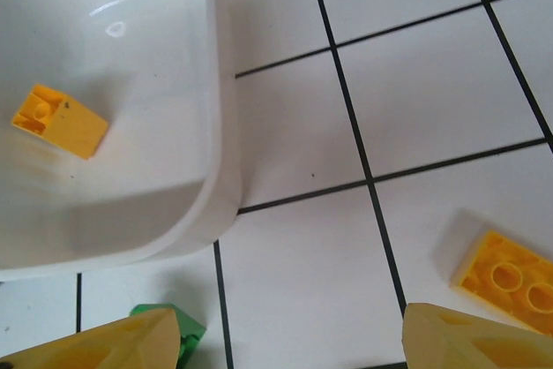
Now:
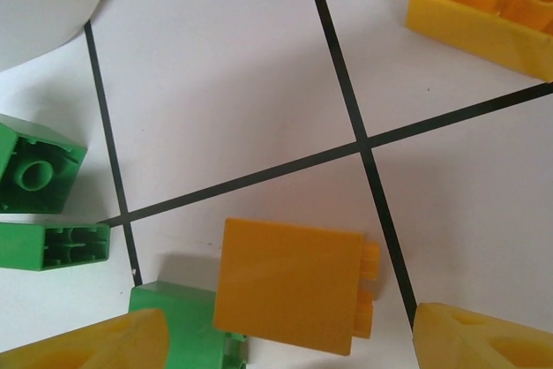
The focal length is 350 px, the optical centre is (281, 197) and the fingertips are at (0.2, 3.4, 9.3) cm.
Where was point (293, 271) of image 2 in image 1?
out of view
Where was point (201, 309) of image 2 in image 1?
out of view
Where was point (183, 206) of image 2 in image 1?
out of view
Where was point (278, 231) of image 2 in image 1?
out of view
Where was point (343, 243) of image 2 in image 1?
out of view
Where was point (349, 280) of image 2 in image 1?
out of view
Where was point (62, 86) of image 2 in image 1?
[191, 276]
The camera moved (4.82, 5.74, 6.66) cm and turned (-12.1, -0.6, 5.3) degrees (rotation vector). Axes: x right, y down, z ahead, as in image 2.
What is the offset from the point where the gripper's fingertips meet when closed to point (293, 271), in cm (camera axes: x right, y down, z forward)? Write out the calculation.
In image 1: out of view, so can't triangulate
Estimated depth: about 9.7 cm
Right of the camera = (x - centre x) * depth / focal length = (293 - 281) * 9.7 / 350 = 0.3 cm
Down from the camera = (y - centre y) * depth / focal length = (271 - 197) * 9.7 / 350 = 2.1 cm
Offset = (right, down, depth) - fingertips = (0.3, 2.1, 9.7) - (0.2, 3.4, 9.3) = (0.1, -1.3, 0.4) cm
Between the fingers? maybe
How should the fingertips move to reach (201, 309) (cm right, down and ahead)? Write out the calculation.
In image 1: out of view, so can't triangulate
Estimated depth: about 11.7 cm
Right of the camera = (x - centre x) * depth / focal length = (201 - 281) * 11.7 / 350 = -2.7 cm
Down from the camera = (y - centre y) * depth / focal length = (309 - 197) * 11.7 / 350 = 3.7 cm
Offset = (right, down, depth) - fingertips = (-2.7, 3.7, 11.7) - (0.2, 3.4, 9.3) = (-2.9, 0.3, 2.4) cm
Between the fingers? no
